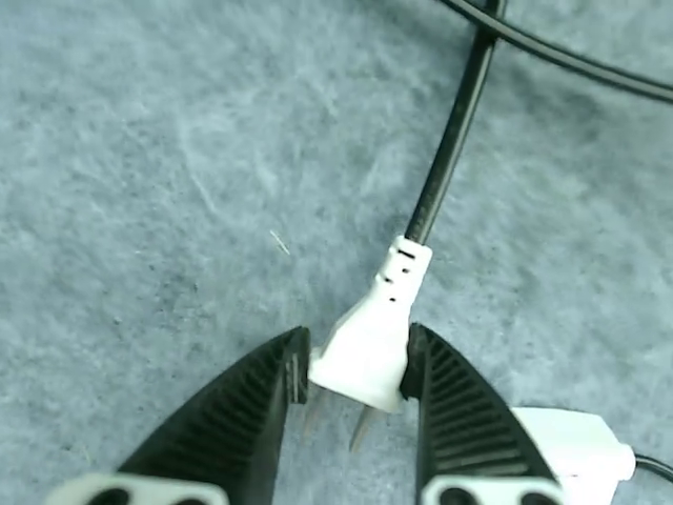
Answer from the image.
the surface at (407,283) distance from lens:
5 inches
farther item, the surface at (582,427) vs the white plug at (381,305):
the surface at (582,427)
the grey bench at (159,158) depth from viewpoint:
5 inches
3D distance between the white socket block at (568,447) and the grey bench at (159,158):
5 inches
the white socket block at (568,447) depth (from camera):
5 inches
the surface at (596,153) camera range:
5 inches
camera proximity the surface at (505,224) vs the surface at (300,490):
the surface at (505,224)
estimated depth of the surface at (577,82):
5 inches
